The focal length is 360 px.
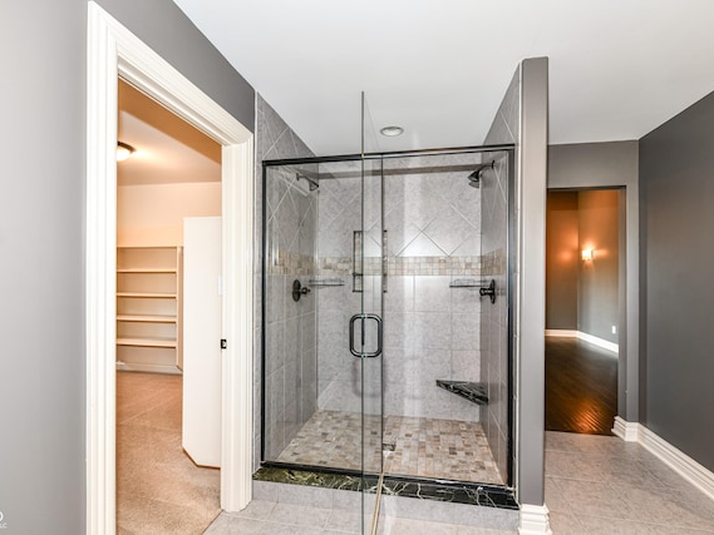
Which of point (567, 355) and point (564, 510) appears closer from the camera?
point (564, 510)

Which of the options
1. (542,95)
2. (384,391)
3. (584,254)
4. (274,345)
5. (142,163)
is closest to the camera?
(542,95)

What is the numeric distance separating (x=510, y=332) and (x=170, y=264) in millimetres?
4757

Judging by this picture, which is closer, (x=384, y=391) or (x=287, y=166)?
(x=287, y=166)

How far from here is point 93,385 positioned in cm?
113

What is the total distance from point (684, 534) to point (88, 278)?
116 inches

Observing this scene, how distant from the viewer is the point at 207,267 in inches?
102

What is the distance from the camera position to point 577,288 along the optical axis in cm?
768

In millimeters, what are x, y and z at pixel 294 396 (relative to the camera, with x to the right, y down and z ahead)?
(-345, 719, 2012)

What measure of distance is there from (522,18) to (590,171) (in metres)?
1.95

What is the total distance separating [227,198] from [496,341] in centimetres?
193

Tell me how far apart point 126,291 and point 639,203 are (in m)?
6.25

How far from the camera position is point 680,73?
6.40 ft

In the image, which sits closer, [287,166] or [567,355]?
[287,166]

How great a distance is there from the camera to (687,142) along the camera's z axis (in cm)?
236

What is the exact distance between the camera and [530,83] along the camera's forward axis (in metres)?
1.84

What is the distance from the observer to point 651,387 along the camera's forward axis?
8.93 ft

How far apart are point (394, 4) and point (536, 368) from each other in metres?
1.81

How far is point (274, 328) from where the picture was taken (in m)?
2.21

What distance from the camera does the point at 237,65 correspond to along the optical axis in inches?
76.5

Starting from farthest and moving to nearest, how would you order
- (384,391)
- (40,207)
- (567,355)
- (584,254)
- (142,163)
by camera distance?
(584,254) → (567,355) → (142,163) → (384,391) → (40,207)

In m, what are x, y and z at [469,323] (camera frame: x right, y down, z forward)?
(1.02, 0.51, 3.21)

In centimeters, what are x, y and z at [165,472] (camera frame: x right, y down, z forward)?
(-131, 141, 250)
